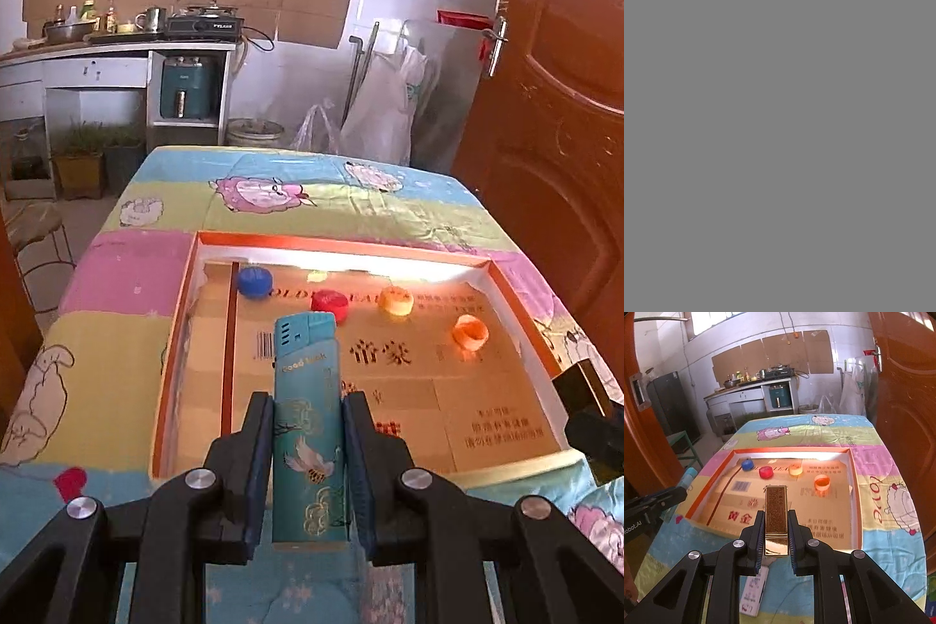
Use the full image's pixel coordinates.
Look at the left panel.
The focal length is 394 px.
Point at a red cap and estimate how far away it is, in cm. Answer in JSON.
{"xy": [331, 300], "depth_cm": 31.5}
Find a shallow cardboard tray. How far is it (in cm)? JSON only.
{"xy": [177, 354], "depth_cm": 25.0}
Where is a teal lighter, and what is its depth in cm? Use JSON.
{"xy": [307, 423], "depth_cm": 11.8}
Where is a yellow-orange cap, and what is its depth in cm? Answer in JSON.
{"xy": [395, 300], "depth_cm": 33.1}
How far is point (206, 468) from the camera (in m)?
0.086
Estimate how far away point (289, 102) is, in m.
1.887
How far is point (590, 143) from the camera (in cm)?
57.9
